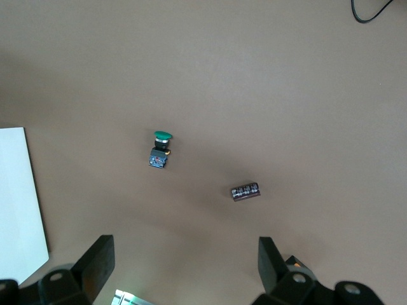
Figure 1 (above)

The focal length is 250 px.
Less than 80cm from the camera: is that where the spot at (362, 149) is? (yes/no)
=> Yes
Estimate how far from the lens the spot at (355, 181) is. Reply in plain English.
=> I'd say 55.2cm.
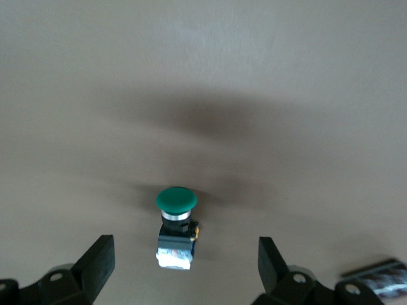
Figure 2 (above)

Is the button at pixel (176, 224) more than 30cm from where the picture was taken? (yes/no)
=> No
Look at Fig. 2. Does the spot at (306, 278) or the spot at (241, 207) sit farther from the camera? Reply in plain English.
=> Probably the spot at (241, 207).
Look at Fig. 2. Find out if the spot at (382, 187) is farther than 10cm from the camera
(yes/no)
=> Yes
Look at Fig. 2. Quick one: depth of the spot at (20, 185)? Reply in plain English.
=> About 26.7cm from the camera.
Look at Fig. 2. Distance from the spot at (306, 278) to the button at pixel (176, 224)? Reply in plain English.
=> They're about 14.6cm apart.
